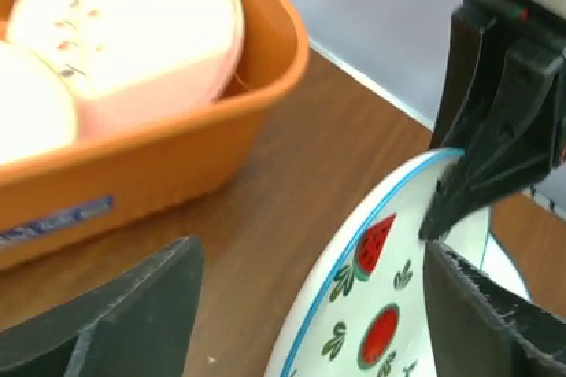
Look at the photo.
1. Panning which way, left or right, would carry the pale plate at x=132, y=11 out of view before it ever reaches the centre?
Right
2. Would the part of the pale plate at x=132, y=11 be in the half of this photo touching the neighbouring image if the neighbour went on the left?
Yes
